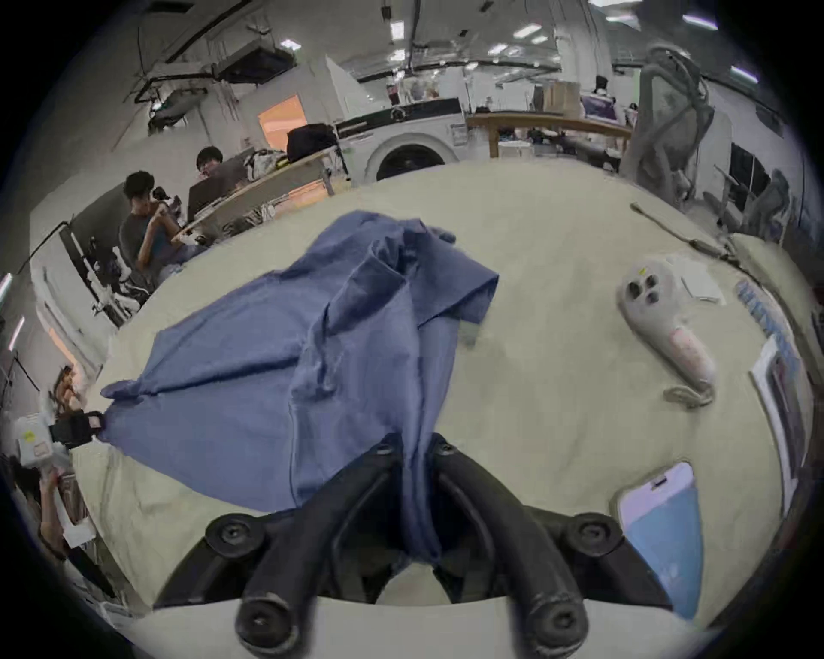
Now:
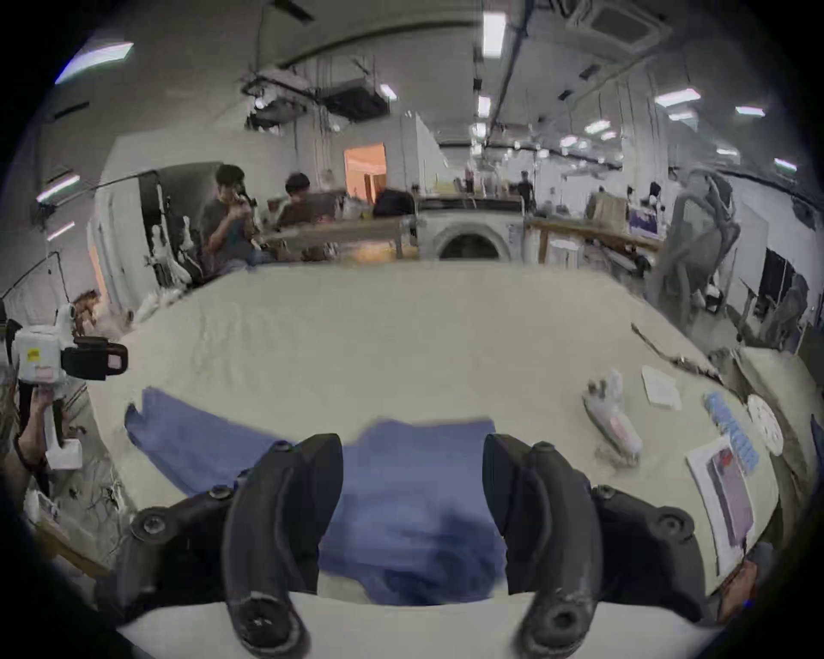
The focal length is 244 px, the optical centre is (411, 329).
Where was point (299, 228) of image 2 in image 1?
[214, 205]
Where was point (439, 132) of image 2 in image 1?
[355, 68]
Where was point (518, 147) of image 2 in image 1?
[443, 64]
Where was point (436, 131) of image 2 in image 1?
[351, 68]
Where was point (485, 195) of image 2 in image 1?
[413, 102]
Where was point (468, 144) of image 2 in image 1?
[389, 73]
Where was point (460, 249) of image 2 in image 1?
[399, 167]
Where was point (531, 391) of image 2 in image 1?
[542, 310]
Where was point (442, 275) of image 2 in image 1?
[379, 194]
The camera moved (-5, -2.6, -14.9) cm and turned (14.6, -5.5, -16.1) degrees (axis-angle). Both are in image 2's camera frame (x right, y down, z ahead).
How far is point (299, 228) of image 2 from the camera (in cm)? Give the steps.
Match in image 1: (214, 205)
Lens distortion: too large to triangulate
Estimated depth ≈ 123.1 cm
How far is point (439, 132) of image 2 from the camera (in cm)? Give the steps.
Match in image 1: (355, 68)
Lens distortion: too large to triangulate
Estimated depth ≈ 593.8 cm
